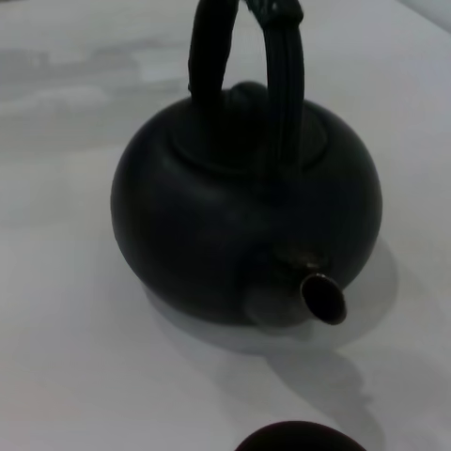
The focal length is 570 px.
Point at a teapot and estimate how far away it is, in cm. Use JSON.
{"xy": [247, 196], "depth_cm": 23.9}
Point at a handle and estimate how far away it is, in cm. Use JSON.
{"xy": [278, 16], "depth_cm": 20.7}
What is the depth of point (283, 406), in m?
0.26
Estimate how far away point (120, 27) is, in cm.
57.6
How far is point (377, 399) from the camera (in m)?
0.26
